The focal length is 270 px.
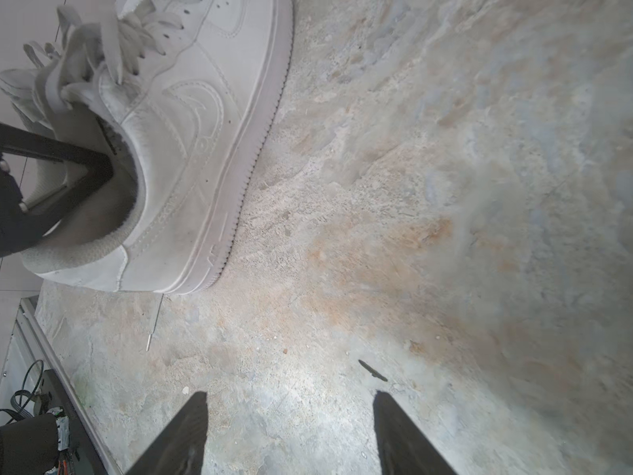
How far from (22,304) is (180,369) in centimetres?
50.2

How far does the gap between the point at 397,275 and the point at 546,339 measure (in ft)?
0.23

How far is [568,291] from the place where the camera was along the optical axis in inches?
5.18

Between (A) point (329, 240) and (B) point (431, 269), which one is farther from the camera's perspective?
(A) point (329, 240)

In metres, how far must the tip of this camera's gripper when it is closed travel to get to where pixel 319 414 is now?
0.10

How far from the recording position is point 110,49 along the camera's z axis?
14.3cm

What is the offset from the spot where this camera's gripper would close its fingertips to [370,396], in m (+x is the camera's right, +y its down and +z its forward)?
(0.041, 0.034, 0.068)

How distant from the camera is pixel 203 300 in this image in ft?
0.77

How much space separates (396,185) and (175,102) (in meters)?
0.15

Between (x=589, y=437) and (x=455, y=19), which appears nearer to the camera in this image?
(x=589, y=437)

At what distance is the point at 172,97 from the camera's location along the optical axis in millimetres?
167

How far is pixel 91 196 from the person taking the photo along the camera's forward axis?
18.8 centimetres

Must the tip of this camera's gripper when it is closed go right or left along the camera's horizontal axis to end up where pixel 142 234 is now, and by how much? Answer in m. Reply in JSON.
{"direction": "left", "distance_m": 0.102}

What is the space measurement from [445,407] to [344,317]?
6.7 centimetres

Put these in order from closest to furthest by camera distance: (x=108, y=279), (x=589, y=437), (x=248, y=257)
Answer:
(x=589, y=437) → (x=108, y=279) → (x=248, y=257)

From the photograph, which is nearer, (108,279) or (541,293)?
(541,293)

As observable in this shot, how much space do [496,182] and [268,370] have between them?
7.13 inches

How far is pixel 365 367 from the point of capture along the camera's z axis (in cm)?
16.2

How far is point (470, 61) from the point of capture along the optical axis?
0.545ft

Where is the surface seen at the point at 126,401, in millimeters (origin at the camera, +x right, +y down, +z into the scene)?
(-212, 171, 268)

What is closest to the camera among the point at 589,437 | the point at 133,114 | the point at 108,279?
the point at 589,437

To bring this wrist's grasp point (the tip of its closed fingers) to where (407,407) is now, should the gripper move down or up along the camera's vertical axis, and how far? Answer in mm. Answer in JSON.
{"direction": "down", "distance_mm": 33}

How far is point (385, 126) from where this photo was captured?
183mm

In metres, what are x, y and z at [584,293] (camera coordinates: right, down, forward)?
(0.116, 0.023, 0.129)

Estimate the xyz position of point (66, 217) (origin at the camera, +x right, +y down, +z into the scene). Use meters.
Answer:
(-0.177, -0.014, 0.172)

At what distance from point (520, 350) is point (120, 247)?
0.733 feet

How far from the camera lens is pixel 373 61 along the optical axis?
0.636 feet
